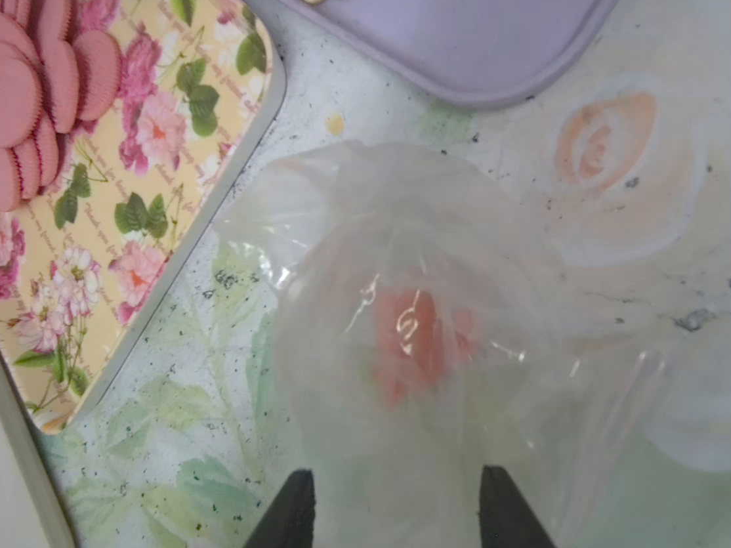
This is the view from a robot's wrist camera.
(1) If you read the photo like a line of English text, does the flowered tray located at (71,264) come before or after the middle?
A) after B) before
Solution: B
(2) If each half of the frame held a separate inventory, which half's inventory, right or left, would contain the flowered tray located at (71,264)?
A) right B) left
Solution: B
